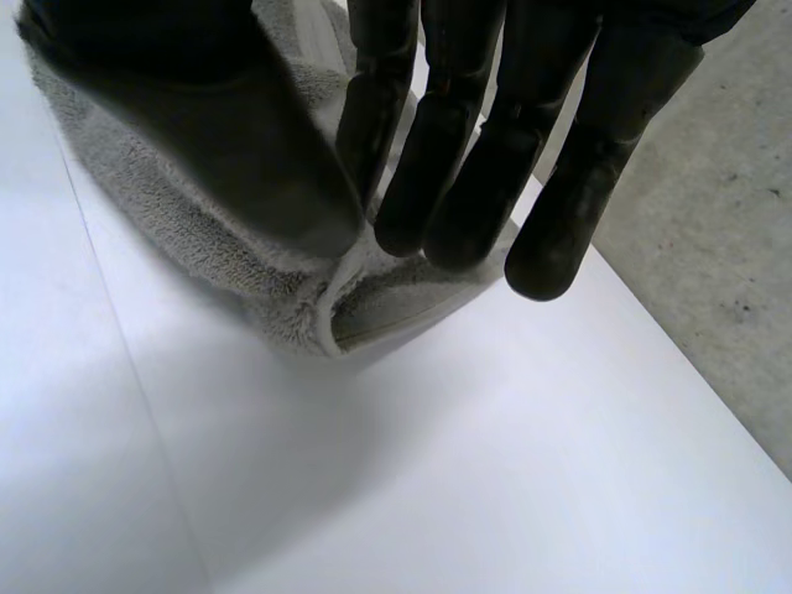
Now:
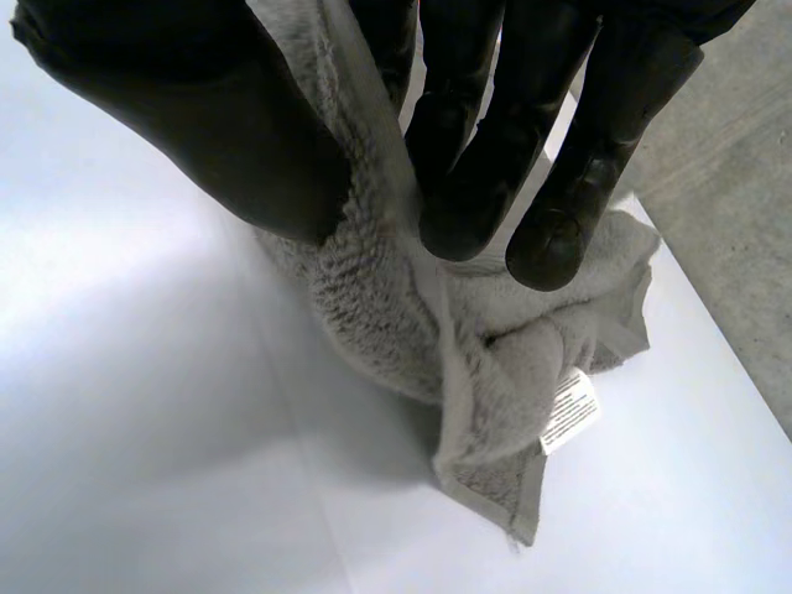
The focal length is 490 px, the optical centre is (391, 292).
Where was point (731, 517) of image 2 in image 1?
[702, 515]
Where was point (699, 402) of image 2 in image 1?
[651, 399]
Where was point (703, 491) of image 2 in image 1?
[668, 490]
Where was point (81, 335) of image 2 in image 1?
out of view
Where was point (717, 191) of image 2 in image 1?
[635, 193]
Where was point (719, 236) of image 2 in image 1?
[645, 237]
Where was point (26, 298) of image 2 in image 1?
out of view
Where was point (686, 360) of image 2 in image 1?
[631, 358]
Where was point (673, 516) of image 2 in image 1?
[640, 519]
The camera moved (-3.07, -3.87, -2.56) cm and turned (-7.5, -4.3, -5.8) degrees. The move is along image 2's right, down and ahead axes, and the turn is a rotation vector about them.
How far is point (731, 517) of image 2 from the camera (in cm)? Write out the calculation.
Same point in image 1: (702, 515)
Lens distortion: small
With the camera's turn undone = (702, 515) rotated by (7.5, 4.3, 5.8) degrees = (716, 482)
Shift in y = 482 - 517 = -35 px
Pixels from centre = 482 - 292 = 190 px
Depth = (focal length × move down - pixels from centre × move ahead) / shift = (490 × (-3.87) - 190 × (-2.56)) / (-35) = (-1896.3 - (-486.4)) / (-35) = -1409.9 / (-35) = 40.3 cm
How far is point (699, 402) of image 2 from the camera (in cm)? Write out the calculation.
Same point in image 1: (651, 399)
Lens distortion: small
With the camera's turn undone = (651, 399) rotated by (7.5, 4.3, 5.8) degrees = (684, 364)
Shift in y = 364 - 402 = -38 px
Pixels from centre = 364 - 292 = 72 px
Depth = (focal length × move down - pixels from centre × move ahead) / shift = (490 × (-3.87) - 72 × (-2.56)) / (-38) = (-1896.3 - (-184.32)) / (-38) = -1711.98 / (-38) = 45.1 cm
